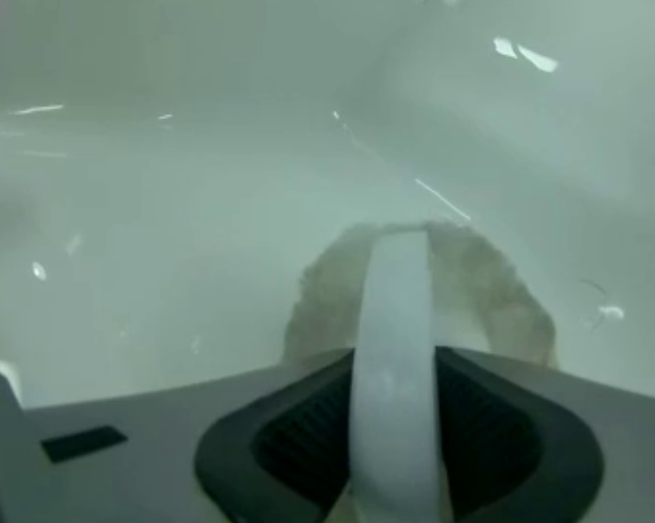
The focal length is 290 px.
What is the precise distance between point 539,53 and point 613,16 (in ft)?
0.346

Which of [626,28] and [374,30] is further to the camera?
[374,30]

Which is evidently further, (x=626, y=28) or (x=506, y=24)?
(x=506, y=24)

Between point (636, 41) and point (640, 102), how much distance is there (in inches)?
3.09

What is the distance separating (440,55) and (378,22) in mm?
106

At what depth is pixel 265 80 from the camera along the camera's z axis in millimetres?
360

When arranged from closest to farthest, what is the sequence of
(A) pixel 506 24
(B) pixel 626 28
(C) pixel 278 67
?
(B) pixel 626 28
(A) pixel 506 24
(C) pixel 278 67

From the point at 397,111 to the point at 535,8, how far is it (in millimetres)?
230

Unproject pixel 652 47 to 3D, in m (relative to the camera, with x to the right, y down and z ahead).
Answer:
(0.327, -0.215, 0.132)

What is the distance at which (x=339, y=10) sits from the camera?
12.49 inches

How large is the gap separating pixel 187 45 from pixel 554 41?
0.458 m

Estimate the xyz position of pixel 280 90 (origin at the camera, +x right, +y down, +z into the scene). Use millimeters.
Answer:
(-74, -227, 367)

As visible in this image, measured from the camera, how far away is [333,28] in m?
0.329

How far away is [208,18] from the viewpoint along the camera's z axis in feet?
0.978

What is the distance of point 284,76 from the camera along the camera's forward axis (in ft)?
1.178

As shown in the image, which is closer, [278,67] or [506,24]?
[506,24]

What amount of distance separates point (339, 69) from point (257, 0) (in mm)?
142

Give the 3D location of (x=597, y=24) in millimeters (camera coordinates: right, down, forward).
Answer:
(290, -262, 169)

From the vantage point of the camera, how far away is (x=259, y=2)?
0.298 m

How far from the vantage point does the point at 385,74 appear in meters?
0.342

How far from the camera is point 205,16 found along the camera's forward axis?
0.295 meters

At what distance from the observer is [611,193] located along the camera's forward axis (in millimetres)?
194

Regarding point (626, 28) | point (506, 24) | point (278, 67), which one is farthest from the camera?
point (278, 67)
